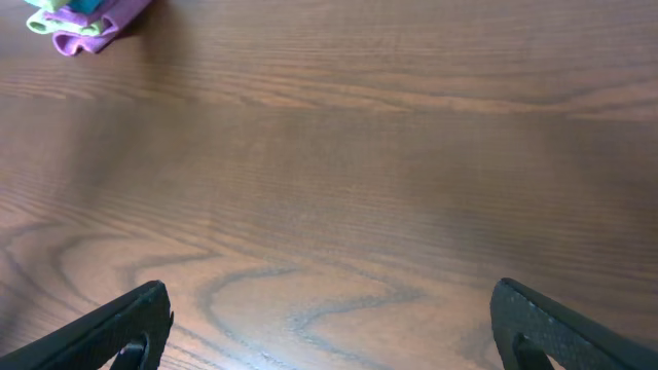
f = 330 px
Is the point at (640, 30) in front of the point at (452, 262), as seen from the camera?
[a] Yes
[b] No
=> b
camera to the point at (301, 337) distance pls
[a] 58 centimetres
[b] 256 centimetres
[c] 28 centimetres
[d] 122 centimetres
=> c
Length of the straight line joining the point at (316, 100) and the point at (452, 262)?
[a] 6 centimetres
[b] 3 centimetres
[c] 12 centimetres
[d] 23 centimetres
=> d
In terms of distance from the camera, does the point at (586, 284) exceed the point at (316, 100)?
[a] No
[b] Yes
=> a
i need the depth for the point at (606, 85)
[a] 49 centimetres
[b] 19 centimetres
[c] 31 centimetres
[d] 12 centimetres
=> c
